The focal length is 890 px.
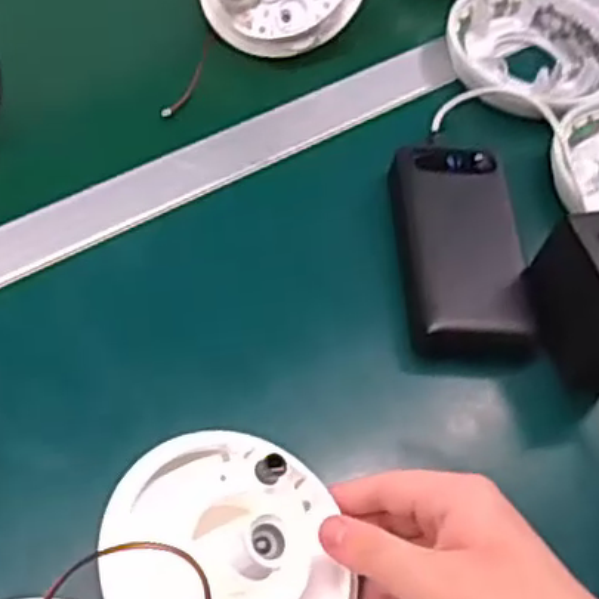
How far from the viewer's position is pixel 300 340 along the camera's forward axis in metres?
0.54

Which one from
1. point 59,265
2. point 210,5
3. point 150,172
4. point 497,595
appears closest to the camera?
point 497,595

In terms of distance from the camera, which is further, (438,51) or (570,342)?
(438,51)

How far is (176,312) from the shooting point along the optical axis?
21.00 inches

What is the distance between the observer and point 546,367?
21.87 inches

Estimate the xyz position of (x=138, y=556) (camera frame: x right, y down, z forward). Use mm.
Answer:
(-72, 115, 385)

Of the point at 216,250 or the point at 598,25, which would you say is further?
the point at 598,25

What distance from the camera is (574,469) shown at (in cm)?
53.1

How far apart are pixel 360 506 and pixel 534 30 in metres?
0.45

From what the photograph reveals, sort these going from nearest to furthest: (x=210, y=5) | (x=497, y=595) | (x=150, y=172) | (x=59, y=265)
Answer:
(x=497, y=595) < (x=59, y=265) < (x=150, y=172) < (x=210, y=5)

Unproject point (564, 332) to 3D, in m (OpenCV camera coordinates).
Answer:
(0.155, 0.020, 0.547)

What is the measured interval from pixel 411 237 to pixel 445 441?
0.14 m

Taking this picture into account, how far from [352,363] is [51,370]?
17.6 centimetres

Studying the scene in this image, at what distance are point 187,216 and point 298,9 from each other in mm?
184

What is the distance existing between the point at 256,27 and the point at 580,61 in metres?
0.24

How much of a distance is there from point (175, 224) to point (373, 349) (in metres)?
0.15

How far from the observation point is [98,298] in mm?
522

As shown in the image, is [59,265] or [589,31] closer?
[59,265]

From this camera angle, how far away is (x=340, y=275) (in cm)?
57.2

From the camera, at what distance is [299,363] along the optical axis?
0.53 meters

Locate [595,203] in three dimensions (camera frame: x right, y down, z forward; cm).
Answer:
(19.5, -6.2, 63.0)

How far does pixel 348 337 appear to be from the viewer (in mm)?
547

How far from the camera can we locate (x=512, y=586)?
1.239 ft
